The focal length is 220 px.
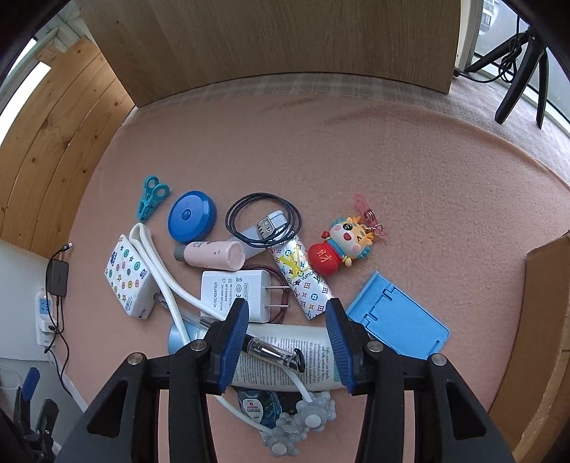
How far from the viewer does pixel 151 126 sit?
0.273 meters

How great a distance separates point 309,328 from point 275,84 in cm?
27.5

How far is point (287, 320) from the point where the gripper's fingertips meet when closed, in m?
0.029

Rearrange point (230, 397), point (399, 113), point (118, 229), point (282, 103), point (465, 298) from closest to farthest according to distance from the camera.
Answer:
point (465, 298) → point (230, 397) → point (399, 113) → point (282, 103) → point (118, 229)

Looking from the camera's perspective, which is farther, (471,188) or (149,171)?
(149,171)

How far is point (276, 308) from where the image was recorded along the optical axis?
0.156 m

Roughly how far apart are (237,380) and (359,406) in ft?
0.297

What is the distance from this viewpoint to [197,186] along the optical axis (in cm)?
20.5

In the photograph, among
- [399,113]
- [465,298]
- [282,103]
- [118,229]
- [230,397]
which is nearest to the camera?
[465,298]

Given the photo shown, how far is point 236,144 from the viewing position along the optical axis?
206 mm

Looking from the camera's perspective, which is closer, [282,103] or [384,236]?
[384,236]

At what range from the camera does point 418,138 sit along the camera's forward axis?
0.159 m

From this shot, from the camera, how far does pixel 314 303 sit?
14.1cm

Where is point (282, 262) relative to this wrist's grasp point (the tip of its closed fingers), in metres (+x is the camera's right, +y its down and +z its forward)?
(-0.004, -0.026, 0.024)

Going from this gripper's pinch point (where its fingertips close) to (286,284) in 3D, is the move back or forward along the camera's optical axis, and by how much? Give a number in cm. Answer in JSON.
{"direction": "forward", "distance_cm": 3.0}

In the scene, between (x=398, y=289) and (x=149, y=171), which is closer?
(x=398, y=289)

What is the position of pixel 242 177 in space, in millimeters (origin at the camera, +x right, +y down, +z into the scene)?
(-40, -64, 192)

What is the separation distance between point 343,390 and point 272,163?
19.4cm

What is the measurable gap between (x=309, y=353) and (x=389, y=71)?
0.298 m

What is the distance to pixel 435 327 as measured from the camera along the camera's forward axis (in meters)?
0.121

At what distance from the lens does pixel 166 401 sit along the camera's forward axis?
15.8 centimetres

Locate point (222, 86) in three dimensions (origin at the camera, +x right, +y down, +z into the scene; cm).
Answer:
(-9.4, -23.8, 25.1)

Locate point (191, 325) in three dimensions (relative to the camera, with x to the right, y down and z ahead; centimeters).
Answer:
(-6.8, 5.7, 14.2)

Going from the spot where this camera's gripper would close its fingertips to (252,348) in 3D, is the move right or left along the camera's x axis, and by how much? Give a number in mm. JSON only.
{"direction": "left", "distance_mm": 20}

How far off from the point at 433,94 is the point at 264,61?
21.8 cm

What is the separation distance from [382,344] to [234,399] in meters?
0.135

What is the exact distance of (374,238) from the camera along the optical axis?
15.1 cm
